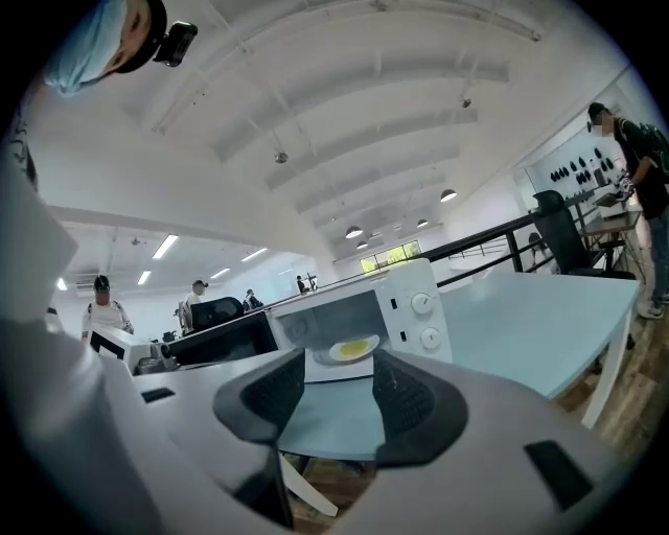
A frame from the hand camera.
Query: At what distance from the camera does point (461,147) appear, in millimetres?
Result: 3076 millimetres.
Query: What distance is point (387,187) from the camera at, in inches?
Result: 169.5 inches.
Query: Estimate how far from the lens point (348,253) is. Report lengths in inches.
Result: 244.1 inches.
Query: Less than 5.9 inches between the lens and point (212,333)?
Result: No.
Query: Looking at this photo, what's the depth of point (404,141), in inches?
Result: 113.3 inches.
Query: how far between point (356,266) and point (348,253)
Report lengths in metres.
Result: 0.643 metres.
